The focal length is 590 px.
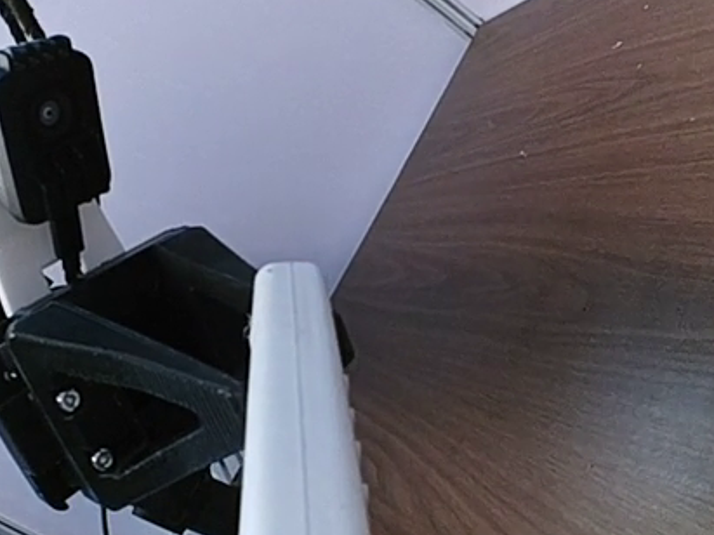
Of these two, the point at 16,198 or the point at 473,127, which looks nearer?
the point at 16,198

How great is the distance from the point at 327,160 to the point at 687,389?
0.631 meters

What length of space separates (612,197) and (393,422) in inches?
9.90

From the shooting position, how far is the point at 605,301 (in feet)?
1.162

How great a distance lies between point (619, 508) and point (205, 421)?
0.232m

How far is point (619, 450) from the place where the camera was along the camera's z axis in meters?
0.284

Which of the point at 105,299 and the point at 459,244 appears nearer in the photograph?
the point at 105,299

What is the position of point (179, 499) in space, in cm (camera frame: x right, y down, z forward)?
(-17.2, 23.1, 53.5)

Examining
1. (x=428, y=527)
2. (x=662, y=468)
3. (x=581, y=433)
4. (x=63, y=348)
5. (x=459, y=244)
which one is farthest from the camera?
(x=459, y=244)

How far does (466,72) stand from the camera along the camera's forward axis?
791 mm

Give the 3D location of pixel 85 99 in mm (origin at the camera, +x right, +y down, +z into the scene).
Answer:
(-84, -54, 167)

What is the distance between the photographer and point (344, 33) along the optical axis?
2.732 feet

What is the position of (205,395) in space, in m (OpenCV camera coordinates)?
(-0.033, 0.028, 0.126)

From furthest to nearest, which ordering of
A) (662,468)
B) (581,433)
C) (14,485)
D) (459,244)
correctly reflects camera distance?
1. (14,485)
2. (459,244)
3. (581,433)
4. (662,468)

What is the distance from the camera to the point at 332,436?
81 millimetres

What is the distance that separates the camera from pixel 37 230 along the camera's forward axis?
0.573 ft

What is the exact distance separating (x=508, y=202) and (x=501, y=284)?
9.3cm

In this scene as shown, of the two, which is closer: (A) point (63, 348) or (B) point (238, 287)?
(A) point (63, 348)

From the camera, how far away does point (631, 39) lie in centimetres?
47.2

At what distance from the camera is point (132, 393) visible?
0.161 m

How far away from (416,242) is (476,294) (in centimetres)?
17.0

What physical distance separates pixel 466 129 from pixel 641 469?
0.503 m

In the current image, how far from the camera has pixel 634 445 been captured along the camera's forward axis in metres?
0.277
